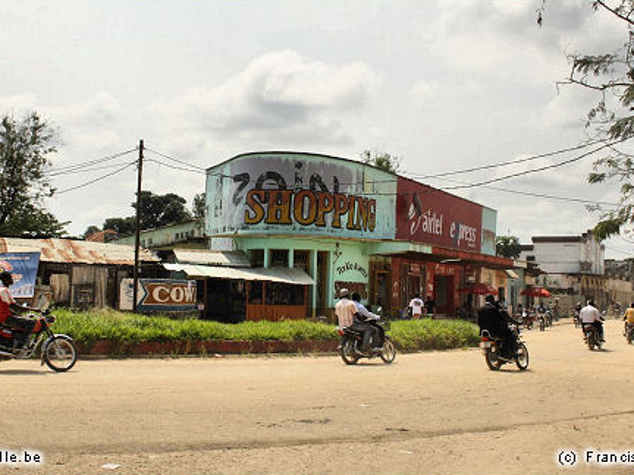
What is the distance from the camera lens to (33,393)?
941 centimetres

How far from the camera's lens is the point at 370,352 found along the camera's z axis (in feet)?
52.3

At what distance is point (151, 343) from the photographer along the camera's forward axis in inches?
624

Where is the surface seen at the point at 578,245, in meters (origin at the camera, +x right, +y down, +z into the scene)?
(27.83, 0.86, 77.02)

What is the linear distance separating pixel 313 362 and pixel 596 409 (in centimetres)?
707

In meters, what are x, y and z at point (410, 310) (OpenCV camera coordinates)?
(3.89, 3.04, 30.01)

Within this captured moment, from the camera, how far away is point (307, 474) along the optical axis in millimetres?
6148

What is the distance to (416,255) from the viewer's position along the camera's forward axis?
35.0 m

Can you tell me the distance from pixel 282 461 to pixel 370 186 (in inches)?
1024

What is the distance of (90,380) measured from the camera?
11177mm

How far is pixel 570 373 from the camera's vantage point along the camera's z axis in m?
15.7

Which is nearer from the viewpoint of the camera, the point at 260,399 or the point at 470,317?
the point at 260,399

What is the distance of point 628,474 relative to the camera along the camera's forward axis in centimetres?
677

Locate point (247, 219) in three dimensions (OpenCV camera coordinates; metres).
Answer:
(-2.89, -0.76, 29.51)

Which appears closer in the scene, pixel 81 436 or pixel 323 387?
pixel 81 436

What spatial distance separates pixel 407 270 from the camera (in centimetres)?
3569

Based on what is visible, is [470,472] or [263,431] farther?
[263,431]

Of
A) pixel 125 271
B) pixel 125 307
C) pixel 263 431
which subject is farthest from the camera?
pixel 125 271

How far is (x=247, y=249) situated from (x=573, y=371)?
17219 mm

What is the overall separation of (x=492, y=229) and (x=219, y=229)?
71.4 feet

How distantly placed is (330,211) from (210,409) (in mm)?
21491

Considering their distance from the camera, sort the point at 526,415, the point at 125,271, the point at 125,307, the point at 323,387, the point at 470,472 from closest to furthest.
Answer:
the point at 470,472
the point at 526,415
the point at 323,387
the point at 125,307
the point at 125,271

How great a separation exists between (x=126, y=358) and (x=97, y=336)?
804mm
